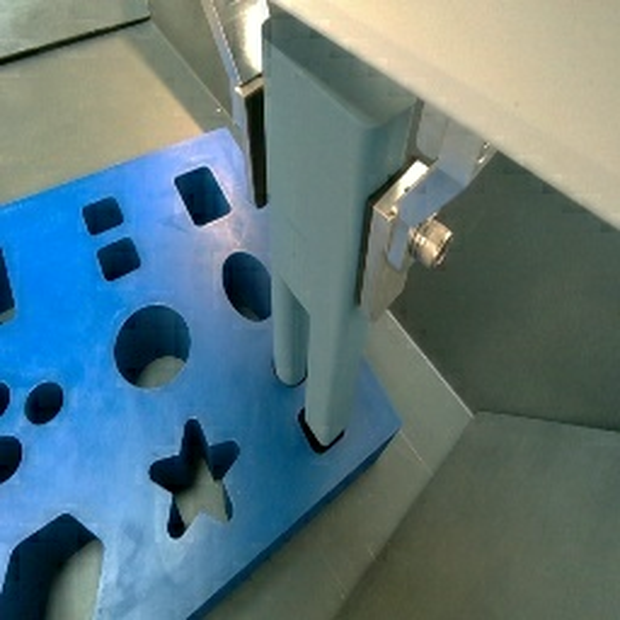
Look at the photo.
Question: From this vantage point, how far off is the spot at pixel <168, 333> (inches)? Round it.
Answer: 10

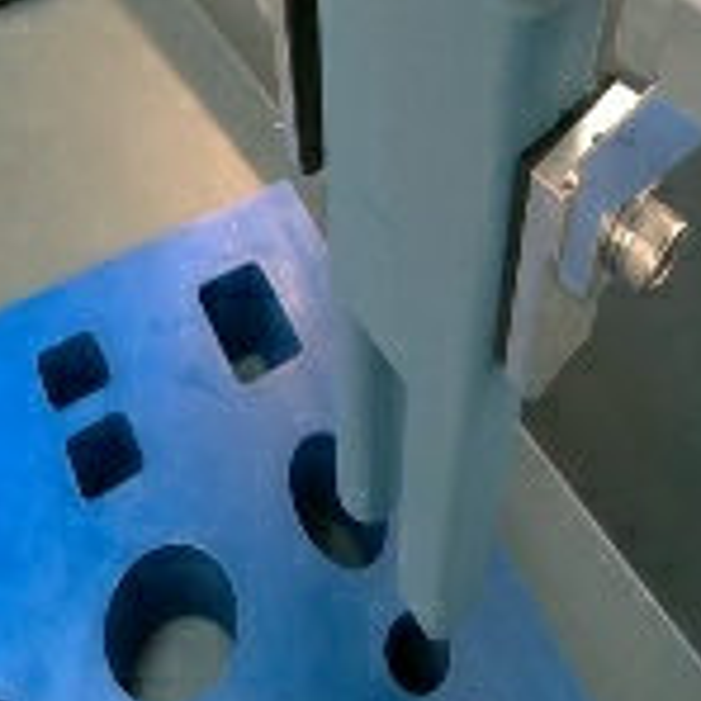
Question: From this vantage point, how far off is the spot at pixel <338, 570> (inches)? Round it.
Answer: 10

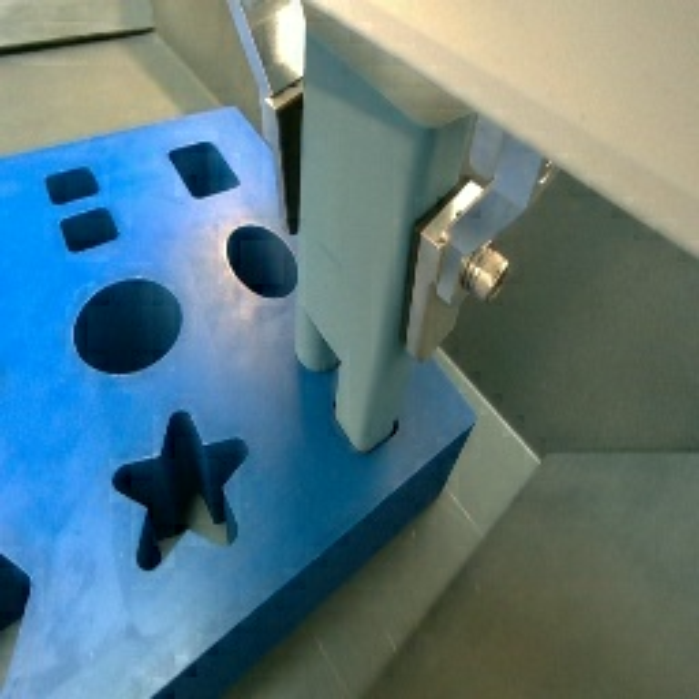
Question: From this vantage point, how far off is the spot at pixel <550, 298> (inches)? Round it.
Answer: 9

